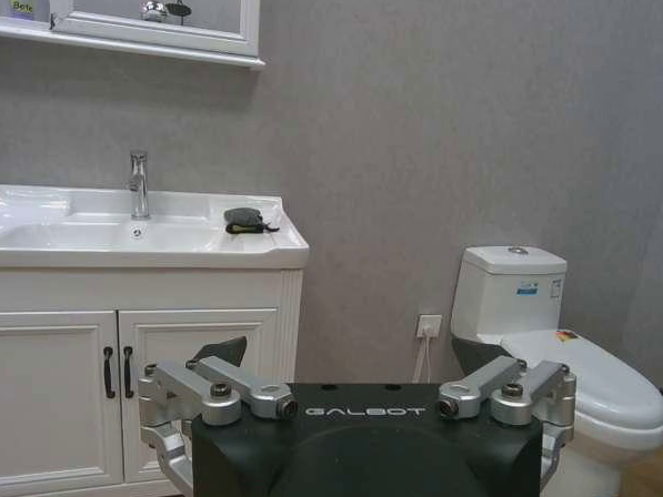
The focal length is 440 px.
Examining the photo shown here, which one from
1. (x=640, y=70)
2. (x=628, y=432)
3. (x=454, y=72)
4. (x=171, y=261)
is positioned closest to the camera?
(x=171, y=261)

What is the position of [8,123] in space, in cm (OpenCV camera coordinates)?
(-83.2, -32.2, 109.3)

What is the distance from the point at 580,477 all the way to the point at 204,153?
4.418 ft

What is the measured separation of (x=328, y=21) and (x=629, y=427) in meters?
1.314

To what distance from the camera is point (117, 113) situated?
115.1 cm

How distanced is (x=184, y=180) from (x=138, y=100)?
0.797 ft

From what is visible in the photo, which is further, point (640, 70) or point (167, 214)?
point (640, 70)

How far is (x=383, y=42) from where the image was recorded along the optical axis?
1.268m

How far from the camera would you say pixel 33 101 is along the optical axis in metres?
1.093

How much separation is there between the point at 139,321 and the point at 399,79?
3.261 feet

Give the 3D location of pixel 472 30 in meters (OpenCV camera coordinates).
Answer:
(0.435, -0.674, 1.320)

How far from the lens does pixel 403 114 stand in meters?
1.345

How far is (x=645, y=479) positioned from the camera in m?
1.523

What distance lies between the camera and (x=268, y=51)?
47.17 inches

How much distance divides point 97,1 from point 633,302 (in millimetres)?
2154

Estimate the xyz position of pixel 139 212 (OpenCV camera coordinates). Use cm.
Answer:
(-52.2, -9.8, 116.7)

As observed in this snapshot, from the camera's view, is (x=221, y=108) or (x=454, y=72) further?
(x=454, y=72)

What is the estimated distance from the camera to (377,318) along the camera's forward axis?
5.027ft

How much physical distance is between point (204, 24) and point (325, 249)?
72.5 cm

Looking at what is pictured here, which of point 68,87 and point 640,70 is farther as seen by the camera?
point 640,70

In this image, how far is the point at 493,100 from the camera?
1403 mm

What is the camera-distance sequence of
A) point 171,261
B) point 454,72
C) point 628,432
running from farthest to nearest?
1. point 454,72
2. point 628,432
3. point 171,261

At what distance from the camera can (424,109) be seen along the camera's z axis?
4.449 ft
